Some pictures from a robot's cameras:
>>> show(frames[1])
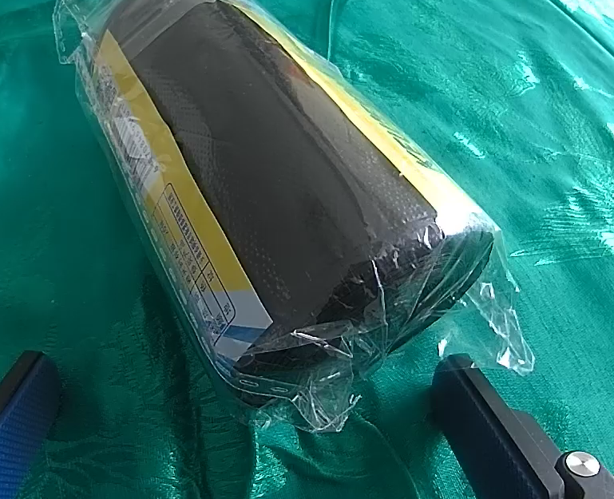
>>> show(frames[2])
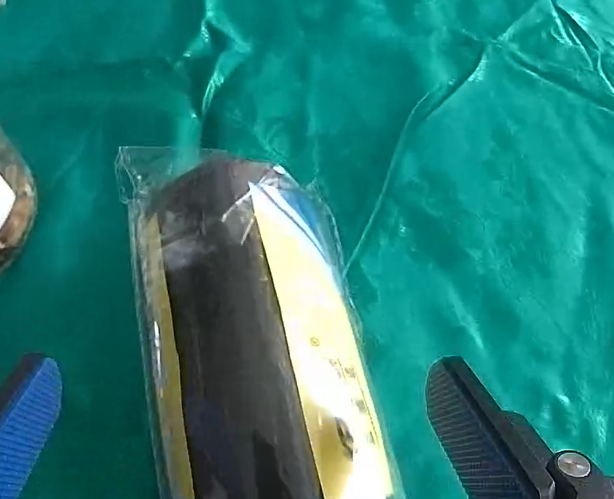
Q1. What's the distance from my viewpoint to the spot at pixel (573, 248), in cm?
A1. around 20.3 cm

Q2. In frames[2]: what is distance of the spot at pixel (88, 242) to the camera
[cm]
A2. around 19.2 cm

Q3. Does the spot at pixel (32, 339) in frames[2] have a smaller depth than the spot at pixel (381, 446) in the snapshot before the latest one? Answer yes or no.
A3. no

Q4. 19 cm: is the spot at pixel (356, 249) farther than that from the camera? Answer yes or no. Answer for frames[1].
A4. no

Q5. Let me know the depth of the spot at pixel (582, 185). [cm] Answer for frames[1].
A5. around 16.7 cm

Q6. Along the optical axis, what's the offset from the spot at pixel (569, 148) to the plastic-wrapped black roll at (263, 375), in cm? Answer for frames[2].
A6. around -10.9 cm

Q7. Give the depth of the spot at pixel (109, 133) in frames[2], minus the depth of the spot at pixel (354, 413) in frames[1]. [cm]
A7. 10.4 cm

